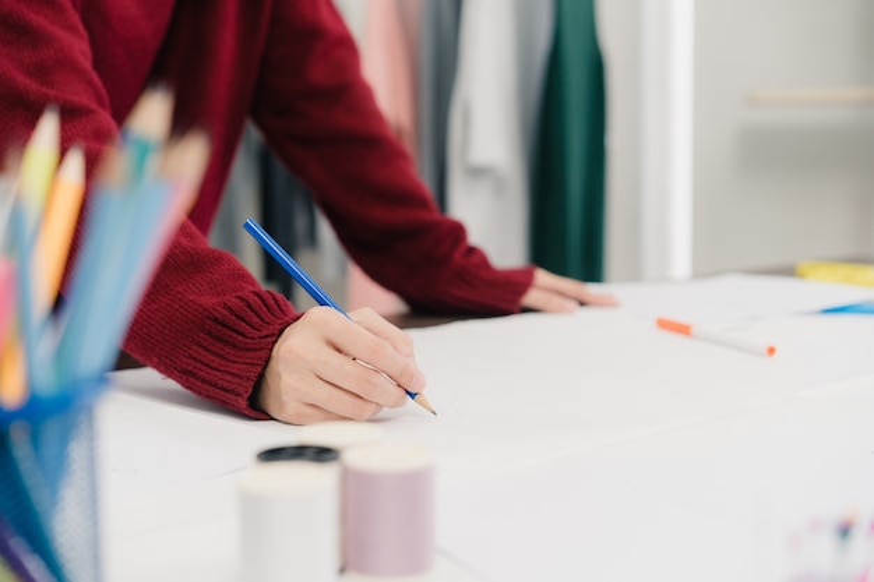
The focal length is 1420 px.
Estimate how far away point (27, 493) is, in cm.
53.2
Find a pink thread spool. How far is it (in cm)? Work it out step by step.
Location: (388, 510)
Edges: (387, 444), (388, 575)
Span in the image = sqrt((388 - 387)^2 + (575 - 444)^2) = 131 px
Actual span: about 5.6 cm
Distance from the camera = focal length * actual span / span in the image = 1420 * 5.6 / 131 = 60.7 cm
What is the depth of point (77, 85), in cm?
94.7
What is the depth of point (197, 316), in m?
0.878
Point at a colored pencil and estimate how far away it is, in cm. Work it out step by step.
Location: (316, 293)
Edges: (247, 219), (434, 415)
Span in the image = sqrt((434 - 247)^2 + (415 - 219)^2) = 271 px
Actual span: about 16.1 cm
Distance from the camera = focal length * actual span / span in the image = 1420 * 16.1 / 271 = 84.4 cm
